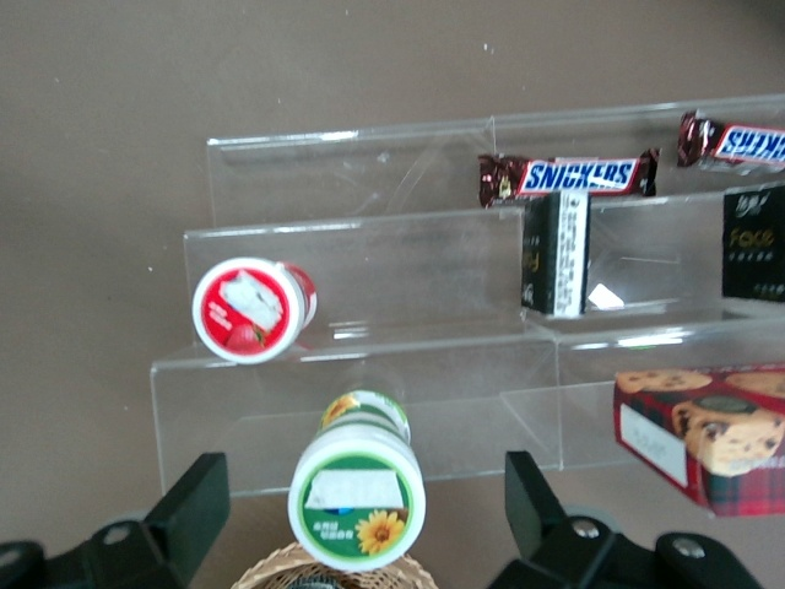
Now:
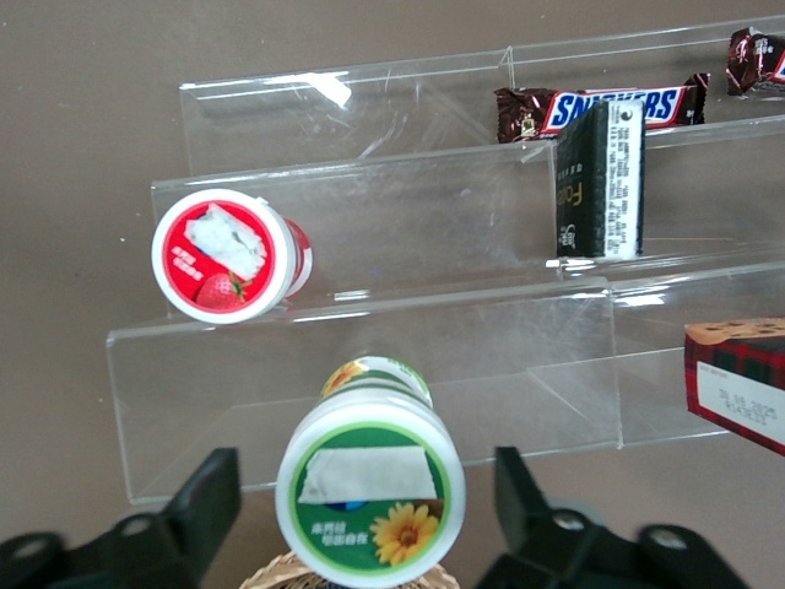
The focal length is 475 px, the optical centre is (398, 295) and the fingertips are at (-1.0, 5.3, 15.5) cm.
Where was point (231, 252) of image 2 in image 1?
[255, 308]
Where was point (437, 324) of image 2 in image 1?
[417, 365]
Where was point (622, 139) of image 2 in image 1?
[571, 221]
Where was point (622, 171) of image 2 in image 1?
[570, 247]
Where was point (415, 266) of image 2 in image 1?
[403, 310]
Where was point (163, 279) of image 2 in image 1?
[201, 327]
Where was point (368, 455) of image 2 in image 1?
[355, 475]
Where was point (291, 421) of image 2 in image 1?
[296, 439]
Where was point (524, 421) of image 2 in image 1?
[484, 445]
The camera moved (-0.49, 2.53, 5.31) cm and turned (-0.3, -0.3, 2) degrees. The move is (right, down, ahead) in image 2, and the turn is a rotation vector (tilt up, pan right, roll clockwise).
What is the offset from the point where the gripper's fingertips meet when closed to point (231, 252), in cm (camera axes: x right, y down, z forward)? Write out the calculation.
Match in image 1: (255, 308)
Lens distortion: small
With the camera's turn undone = (255, 308) rotated by (0.3, 0.3, -2) degrees = (258, 310)
Parallax in y = 310 - 252 = 58 px
Pixels from centre = 310 - 295 = 15 px
Depth = (focal length * move down - pixels from centre * move ahead) / parallax = (475 * 2.53 - 15 * 5.31) / 58 = (1201.75 - 79.65) / 58 = 1122.1 / 58 = 19.3 cm
Right of the camera = (x - centre x) * depth / focal length = (231 - 398) * 19.3 / 475 = -6.8 cm
Down from the camera = (y - centre y) * depth / focal length = (252 - 295) * 19.3 / 475 = -1.7 cm
Offset = (right, down, depth) - fingertips = (-6.8, -1.7, 19.3) - (-1.0, 5.3, 15.5) = (-5.8, -7.0, 3.8) cm
If I closed now, would that point be between the fingertips? no
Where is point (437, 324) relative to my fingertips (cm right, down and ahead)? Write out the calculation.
Match in image 1: (417, 365)
Lens distortion: small
With the camera's turn undone = (417, 365) rotated by (0.3, 0.3, -2) degrees = (422, 362)
Parallax in y = 362 - 324 = 38 px
Pixels from centre = 362 - 295 = 67 px
Depth = (focal length * move down - pixels from centre * move ahead) / parallax = (475 * 2.53 - 67 * 5.31) / 38 = (1201.75 - 355.77) / 38 = 845.98 / 38 = 22.3 cm
Right of the camera = (x - centre x) * depth / focal length = (437 - 398) * 22.3 / 475 = 1.8 cm
Down from the camera = (y - centre y) * depth / focal length = (324 - 295) * 22.3 / 475 = 1.4 cm
Offset = (right, down, depth) - fingertips = (1.8, 1.4, 22.3) - (-1.0, 5.3, 15.5) = (2.8, -3.9, 6.8) cm
If I closed now, would that point be between the fingertips? no
